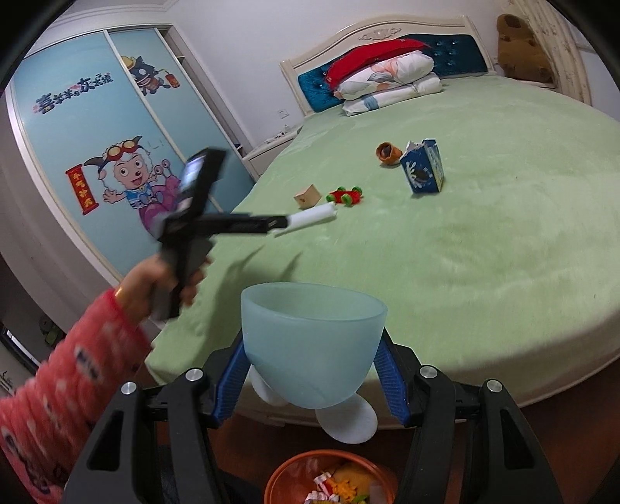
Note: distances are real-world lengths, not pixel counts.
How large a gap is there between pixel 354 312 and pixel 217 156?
226 millimetres

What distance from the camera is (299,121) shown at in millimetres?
1871

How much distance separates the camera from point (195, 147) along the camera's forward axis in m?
1.466

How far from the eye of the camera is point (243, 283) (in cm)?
36.7

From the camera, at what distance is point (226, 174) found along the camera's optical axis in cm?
176.6

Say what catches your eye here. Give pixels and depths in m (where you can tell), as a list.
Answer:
- red sleeve (66, 388)
- orange bin (287, 477)
- pale blue cup (312, 349): 0.081 m

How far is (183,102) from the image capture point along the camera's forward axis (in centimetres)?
135.2

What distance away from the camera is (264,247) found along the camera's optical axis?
42.0cm

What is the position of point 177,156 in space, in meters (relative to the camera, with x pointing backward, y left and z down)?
(-1.303, 0.921, -0.770)

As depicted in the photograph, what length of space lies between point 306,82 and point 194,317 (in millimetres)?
1995

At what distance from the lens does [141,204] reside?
3.435ft

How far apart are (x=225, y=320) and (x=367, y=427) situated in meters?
0.288

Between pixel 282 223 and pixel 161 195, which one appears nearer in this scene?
pixel 282 223

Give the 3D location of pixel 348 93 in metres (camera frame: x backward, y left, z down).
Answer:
(-1.131, -0.219, -1.050)

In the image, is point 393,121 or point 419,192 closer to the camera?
point 419,192

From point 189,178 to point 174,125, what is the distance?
1649mm

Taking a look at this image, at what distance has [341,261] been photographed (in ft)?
0.976

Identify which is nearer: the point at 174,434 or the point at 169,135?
the point at 174,434
